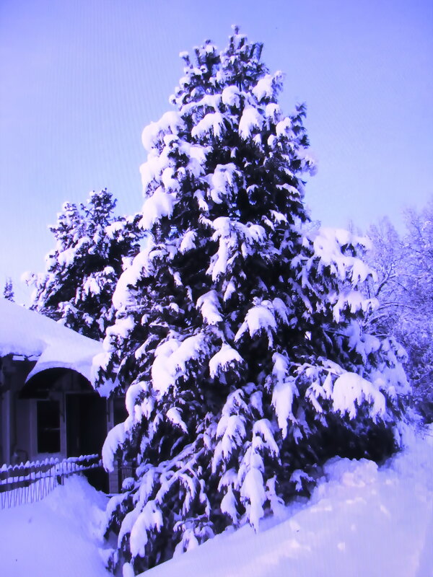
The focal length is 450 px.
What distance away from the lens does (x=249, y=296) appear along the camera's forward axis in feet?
24.2

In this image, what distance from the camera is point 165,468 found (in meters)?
6.86

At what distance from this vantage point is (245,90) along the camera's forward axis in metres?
8.42

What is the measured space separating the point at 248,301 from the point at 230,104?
10.8ft

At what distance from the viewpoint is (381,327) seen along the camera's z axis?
18422 mm

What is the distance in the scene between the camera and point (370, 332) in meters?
10.1

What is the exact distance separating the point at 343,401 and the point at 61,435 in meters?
7.10

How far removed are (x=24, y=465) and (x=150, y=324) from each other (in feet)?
9.86

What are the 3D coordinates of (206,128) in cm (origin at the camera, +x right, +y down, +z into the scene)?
(-16, -262, 742)

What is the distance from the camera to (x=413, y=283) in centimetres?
2088

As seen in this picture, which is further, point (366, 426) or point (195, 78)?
point (195, 78)

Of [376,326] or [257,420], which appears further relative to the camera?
[376,326]

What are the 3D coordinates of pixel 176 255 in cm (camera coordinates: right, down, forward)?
(-65, -53, 736)

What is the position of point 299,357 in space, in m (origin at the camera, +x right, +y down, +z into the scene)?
(1.25, 1.04, 6.82)

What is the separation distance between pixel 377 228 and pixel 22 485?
777 inches

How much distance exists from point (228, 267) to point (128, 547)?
13.7ft

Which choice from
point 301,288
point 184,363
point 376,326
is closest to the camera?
point 184,363

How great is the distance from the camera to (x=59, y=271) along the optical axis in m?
20.7

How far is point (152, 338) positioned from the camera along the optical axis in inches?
283

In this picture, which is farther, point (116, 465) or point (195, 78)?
point (195, 78)

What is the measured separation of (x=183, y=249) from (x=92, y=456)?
183 inches

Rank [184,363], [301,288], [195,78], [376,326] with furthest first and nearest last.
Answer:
1. [376,326]
2. [195,78]
3. [301,288]
4. [184,363]

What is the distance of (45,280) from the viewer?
20938 millimetres
